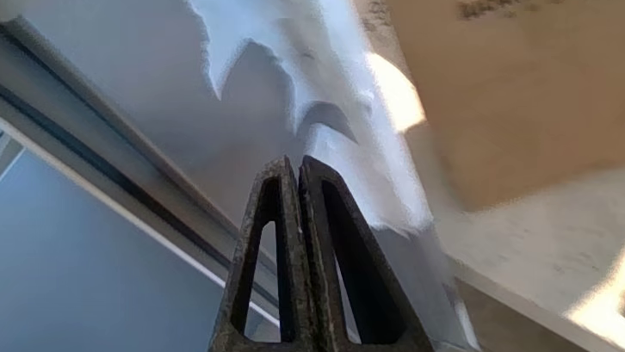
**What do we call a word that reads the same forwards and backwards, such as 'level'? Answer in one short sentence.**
A word that reads the same in both directions is called a palindrome.

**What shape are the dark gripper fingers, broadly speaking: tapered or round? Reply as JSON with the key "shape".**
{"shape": "tapered"}

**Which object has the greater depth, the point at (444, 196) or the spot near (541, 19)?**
the point at (444, 196)

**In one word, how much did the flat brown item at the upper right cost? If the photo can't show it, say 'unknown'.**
Unknown

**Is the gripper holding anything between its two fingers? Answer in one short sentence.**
No, the gripper's fingers are closed together with nothing visible between them.

